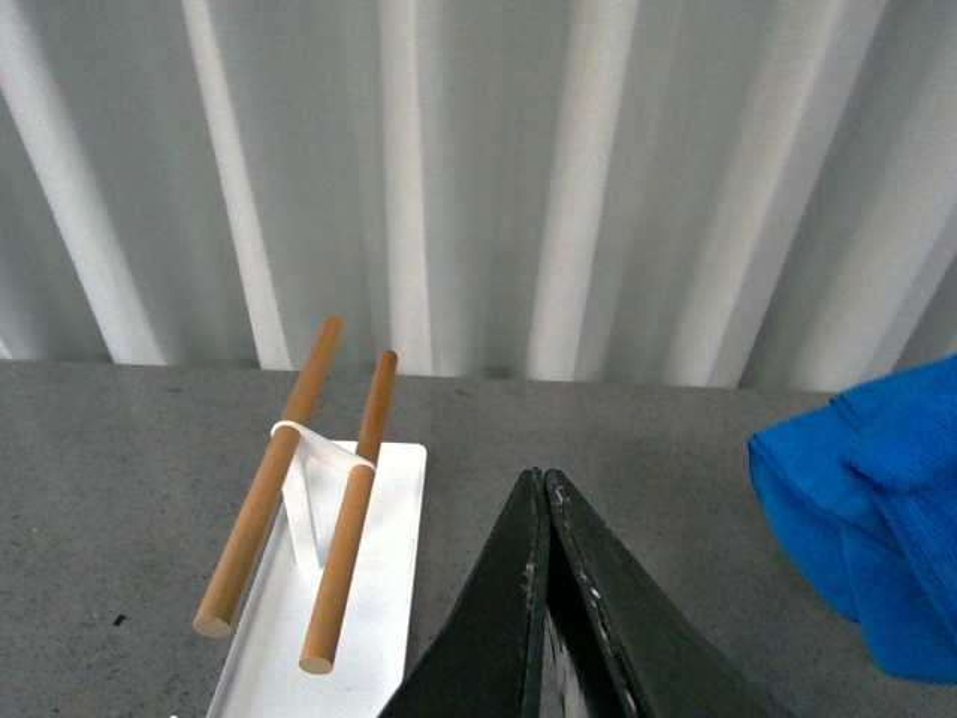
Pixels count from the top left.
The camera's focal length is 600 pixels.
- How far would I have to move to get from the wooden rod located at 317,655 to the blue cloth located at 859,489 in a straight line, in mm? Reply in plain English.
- 257 mm or so.
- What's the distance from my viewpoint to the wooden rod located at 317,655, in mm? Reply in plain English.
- Approximately 252 mm.
